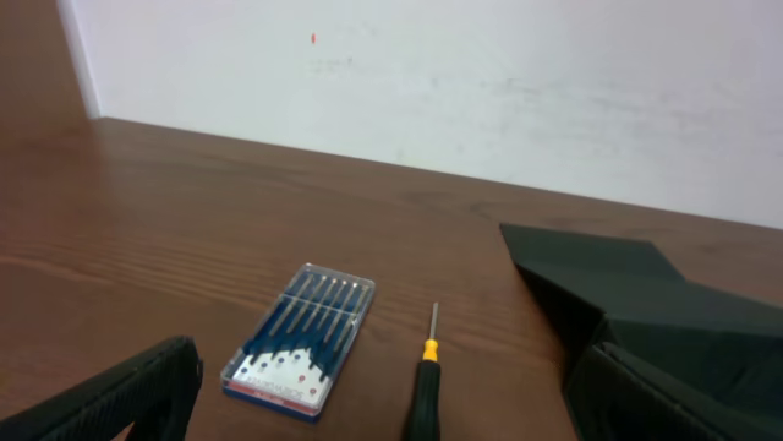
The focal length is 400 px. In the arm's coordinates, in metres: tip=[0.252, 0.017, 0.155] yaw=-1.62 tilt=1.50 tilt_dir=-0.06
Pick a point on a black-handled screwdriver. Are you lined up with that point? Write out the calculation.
Black-handled screwdriver: pixel (422, 404)
Spot straight below the gripper: below the picture
Error right in the picture ≈ 0.039 m
Error up in the picture ≈ 0.099 m
Picture right, in the arm's axes = (cos(yaw), sin(yaw)) = (cos(-1.62), sin(-1.62)) = (-0.049, -0.999)
Picture up, in the arm's axes = (-sin(yaw), cos(yaw)) = (0.999, -0.049)
Move = error right × picture right + error up × picture up = 0.039 × (-0.049, -0.999) + 0.099 × (0.999, -0.049) = (0.097, -0.044) m
New position = tip + move = (0.252, 0.017) + (0.097, -0.044) = (0.349, -0.027) m
Distance to move = √(0.097² + (-0.044)²) = 0.107 m
Lined up (within 0.02 m)? 0.107 ≥ 0.02, so no
